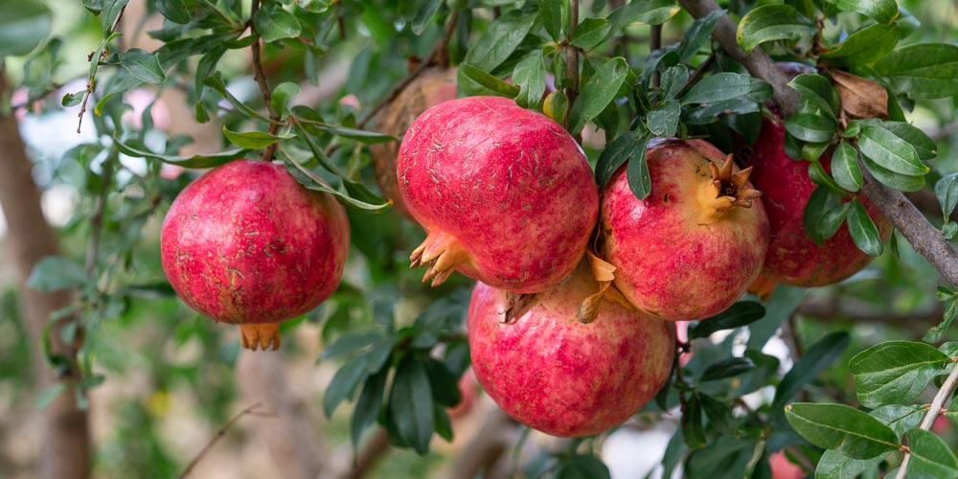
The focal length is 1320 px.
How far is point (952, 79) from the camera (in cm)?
62.1
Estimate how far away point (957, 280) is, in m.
0.554
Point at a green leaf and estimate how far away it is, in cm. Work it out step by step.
Position in the image: (841, 429)
Opposite edges: (785, 412), (900, 445)
Apparent size = √((900 − 785)² + (445 − 412)²) = 120 px
Actual size ≈ 4.8 cm
Distance = focal length × actual size / apparent size = 1320 × 4.8 / 120 = 52.8 cm
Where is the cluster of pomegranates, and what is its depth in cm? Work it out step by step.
Position in the image: (517, 246)
Opposite edges: (161, 240), (868, 258)
Apparent size = √((868 − 161)² + (258 − 240)²) = 707 px
Actual size ≈ 32.2 cm
Distance = focal length × actual size / apparent size = 1320 × 32.2 / 707 = 60.1 cm
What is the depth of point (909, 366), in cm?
56.0
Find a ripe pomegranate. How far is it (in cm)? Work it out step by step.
Position in the image: (567, 357)
Opposite edges: (469, 342), (667, 375)
Apparent size = √((667 − 469)² + (375 − 342)²) = 201 px
Actual size ≈ 9.3 cm
Distance = focal length × actual size / apparent size = 1320 × 9.3 / 201 = 61.1 cm
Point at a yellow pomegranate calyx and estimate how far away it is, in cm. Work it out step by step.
Position in the image: (440, 257)
Opposite edges: (410, 266), (463, 246)
Apparent size = √((463 − 410)² + (266 − 246)²) = 57 px
Actual size ≈ 2.5 cm
Distance = focal length × actual size / apparent size = 1320 × 2.5 / 57 = 57.9 cm
